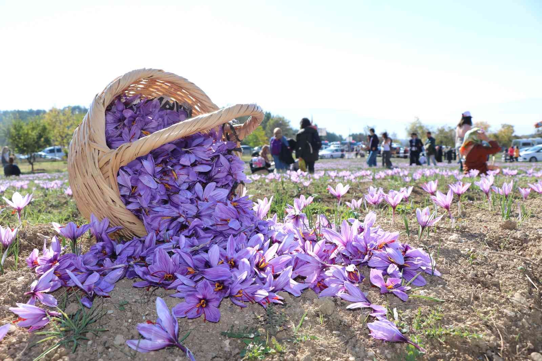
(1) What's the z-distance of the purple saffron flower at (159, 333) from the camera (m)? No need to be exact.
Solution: 0.40 meters
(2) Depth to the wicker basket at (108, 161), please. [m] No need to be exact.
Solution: 0.54 meters
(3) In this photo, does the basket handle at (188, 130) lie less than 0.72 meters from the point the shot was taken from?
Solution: yes
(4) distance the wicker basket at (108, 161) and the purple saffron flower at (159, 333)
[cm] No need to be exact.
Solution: 23 centimeters
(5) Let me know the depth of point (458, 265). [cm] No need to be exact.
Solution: 54 centimeters
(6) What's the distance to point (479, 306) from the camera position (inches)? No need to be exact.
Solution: 19 inches
